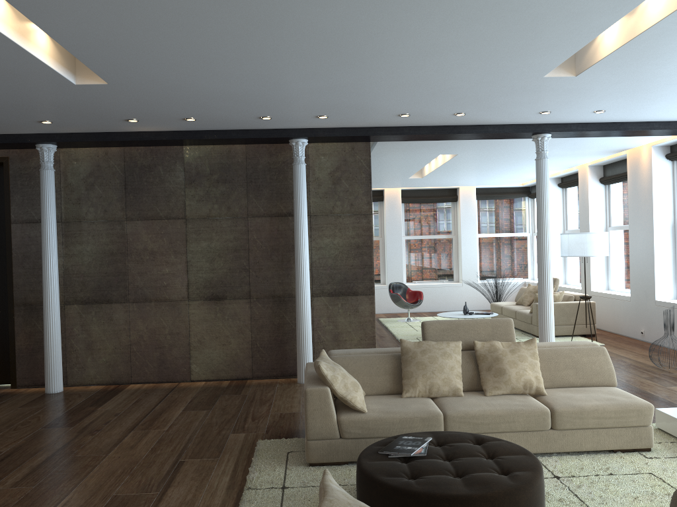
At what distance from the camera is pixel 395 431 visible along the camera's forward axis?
166 inches

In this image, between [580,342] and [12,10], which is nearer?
[12,10]

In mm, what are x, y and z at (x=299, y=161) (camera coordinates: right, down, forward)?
(-466, -1093, 6946)

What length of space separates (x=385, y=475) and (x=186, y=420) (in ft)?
9.73

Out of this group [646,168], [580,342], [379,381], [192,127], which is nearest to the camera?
[379,381]

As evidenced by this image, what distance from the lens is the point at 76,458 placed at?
4579 millimetres

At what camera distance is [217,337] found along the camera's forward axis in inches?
283

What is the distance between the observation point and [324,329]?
7254mm

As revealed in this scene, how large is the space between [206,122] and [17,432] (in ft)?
11.6

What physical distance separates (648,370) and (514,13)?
5304mm

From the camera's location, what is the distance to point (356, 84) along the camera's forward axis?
506cm

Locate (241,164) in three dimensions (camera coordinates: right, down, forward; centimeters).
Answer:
(-119, -109, 720)

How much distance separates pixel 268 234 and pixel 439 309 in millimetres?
7848

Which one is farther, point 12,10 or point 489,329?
point 489,329

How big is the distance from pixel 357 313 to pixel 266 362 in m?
1.27

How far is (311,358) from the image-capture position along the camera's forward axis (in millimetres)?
6991

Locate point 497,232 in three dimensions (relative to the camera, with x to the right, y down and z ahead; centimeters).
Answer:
(395, -52, 1458)

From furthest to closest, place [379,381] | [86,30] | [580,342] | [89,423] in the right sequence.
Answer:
[89,423] → [580,342] → [379,381] → [86,30]

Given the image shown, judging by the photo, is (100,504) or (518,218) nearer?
(100,504)

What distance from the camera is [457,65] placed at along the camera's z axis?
4.61 m

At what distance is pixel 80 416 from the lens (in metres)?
5.77

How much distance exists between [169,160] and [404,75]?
3.51m

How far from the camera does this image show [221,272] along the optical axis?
7.19 metres
